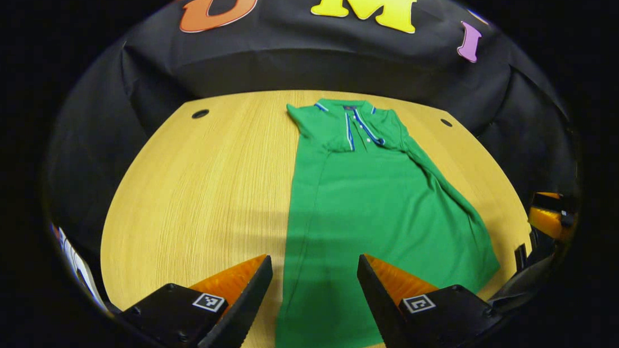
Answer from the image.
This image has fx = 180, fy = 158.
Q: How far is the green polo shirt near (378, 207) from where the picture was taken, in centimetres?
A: 23.4
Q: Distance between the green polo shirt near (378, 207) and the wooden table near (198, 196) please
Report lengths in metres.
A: 0.269
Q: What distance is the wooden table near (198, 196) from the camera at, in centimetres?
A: 23.7
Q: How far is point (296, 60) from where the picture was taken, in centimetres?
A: 45.4
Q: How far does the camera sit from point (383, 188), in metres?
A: 0.258
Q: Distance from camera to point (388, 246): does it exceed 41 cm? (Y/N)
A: N.
